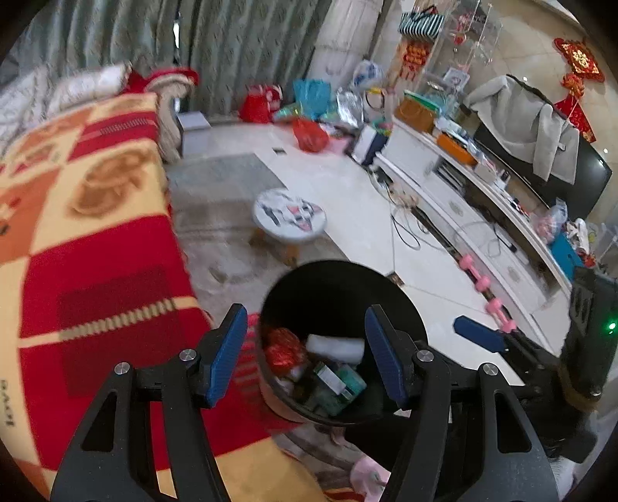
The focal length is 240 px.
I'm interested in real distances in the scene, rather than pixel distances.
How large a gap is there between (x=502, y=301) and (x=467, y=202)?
24.47 inches

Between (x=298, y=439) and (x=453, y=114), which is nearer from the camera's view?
(x=298, y=439)

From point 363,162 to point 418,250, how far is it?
85.6cm

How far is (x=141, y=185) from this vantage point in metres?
0.28

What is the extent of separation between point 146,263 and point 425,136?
1528 mm

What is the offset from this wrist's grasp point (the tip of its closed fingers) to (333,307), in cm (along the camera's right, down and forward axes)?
(4.2, 4.6, 21.9)

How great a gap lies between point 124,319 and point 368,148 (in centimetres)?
178.9

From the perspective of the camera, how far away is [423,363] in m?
0.07

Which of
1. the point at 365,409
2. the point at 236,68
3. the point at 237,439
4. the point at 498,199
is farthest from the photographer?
the point at 236,68

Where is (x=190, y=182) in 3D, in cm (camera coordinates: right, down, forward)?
(-58.5, -35.9, 106.9)

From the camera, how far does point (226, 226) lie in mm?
935

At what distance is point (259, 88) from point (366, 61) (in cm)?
93.1

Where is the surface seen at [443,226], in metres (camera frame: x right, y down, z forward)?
(0.858, -0.167, 1.304)

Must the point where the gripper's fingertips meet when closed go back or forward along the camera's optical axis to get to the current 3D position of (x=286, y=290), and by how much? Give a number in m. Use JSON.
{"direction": "forward", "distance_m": 0.155}

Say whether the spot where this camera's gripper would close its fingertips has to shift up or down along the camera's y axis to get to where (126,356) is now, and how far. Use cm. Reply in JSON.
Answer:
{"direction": "down", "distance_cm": 5.4}

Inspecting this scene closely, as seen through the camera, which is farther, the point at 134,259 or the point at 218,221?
the point at 218,221

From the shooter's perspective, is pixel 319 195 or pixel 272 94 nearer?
pixel 319 195

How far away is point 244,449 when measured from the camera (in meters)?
0.13

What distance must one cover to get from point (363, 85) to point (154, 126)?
1.78 metres

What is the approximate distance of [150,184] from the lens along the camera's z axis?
29.2 cm

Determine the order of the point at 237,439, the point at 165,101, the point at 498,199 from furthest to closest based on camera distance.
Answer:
1. the point at 498,199
2. the point at 165,101
3. the point at 237,439

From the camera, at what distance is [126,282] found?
0.19 meters

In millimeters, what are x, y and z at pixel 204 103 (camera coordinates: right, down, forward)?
(-870, -1281, 1618)

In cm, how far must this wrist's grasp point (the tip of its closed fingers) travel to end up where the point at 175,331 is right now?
12.9

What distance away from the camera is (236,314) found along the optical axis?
0.11m

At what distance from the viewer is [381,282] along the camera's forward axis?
1.006 ft

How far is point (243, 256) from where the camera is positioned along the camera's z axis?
0.86m
